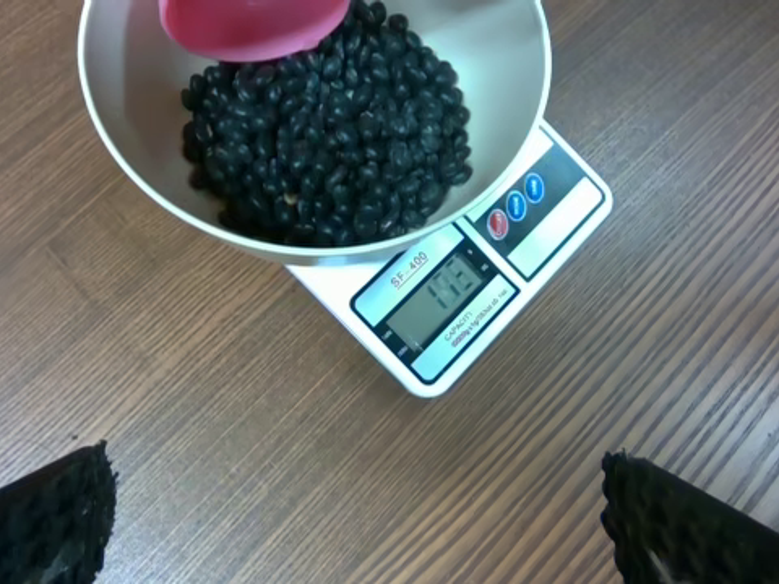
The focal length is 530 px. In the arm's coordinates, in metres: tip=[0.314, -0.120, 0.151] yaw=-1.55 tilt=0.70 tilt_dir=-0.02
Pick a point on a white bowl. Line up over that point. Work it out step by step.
White bowl: at (129, 112)
Where the gripper would land: (356, 446)
Error right in the image ≈ -0.088 m
Error up in the image ≈ 0.123 m
Image right, in the arm's axes = (cos(yaw), sin(yaw)) = (cos(-1.55), sin(-1.55)) = (0.021, -1.000)
Image up, in the arm's axes = (-sin(yaw), cos(yaw)) = (1.000, 0.021)
Move = error right · image right + error up · image up = -0.088 · (0.021, -1.000) + 0.123 · (1.000, 0.021) = (0.121, 0.091) m
New position = tip + move = (0.314, -0.120) + (0.121, 0.091) = (0.435, -0.029) m
Distance to move = √(0.121² + 0.091²) = 0.151 m
Lined up before the move (within 0.02 m)? 0.151 ≥ 0.02, so no
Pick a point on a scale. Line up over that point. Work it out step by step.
Scale: at (555, 193)
Where the gripper would land: (356, 446)
Error right in the image ≈ 0.102 m
Error up in the image ≈ 0.127 m
Image right, in the arm's axes = (cos(yaw), sin(yaw)) = (cos(-1.55), sin(-1.55)) = (0.021, -1.000)
Image up, in the arm's axes = (-sin(yaw), cos(yaw)) = (1.000, 0.021)
Move = error right · image right + error up · image up = 0.102 · (0.021, -1.000) + 0.127 · (1.000, 0.021) = (0.129, -0.099) m
New position = tip + move = (0.314, -0.120) + (0.129, -0.099) = (0.443, -0.219) m
Distance to move = √(0.129² + (-0.099)²) = 0.163 m
Lined up before the move (within 0.02 m)? 0.163 ≥ 0.02, so no
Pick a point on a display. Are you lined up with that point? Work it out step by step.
Display: at (443, 309)
Where the gripper would land: (356, 446)
Error right in the image ≈ 0.041 m
Error up in the image ≈ 0.064 m
Image right, in the arm's axes = (cos(yaw), sin(yaw)) = (cos(-1.55), sin(-1.55)) = (0.021, -1.000)
Image up, in the arm's axes = (-sin(yaw), cos(yaw)) = (1.000, 0.021)
Move = error right · image right + error up · image up = 0.041 · (0.021, -1.000) + 0.064 · (1.000, 0.021) = (0.065, -0.040) m
New position = tip + move = (0.314, -0.120) + (0.065, -0.040) = (0.379, -0.160) m
Distance to move = √(0.065² + (-0.040)²) = 0.076 m
Lined up (within 0.02 m)? 0.076 ≥ 0.02, so no
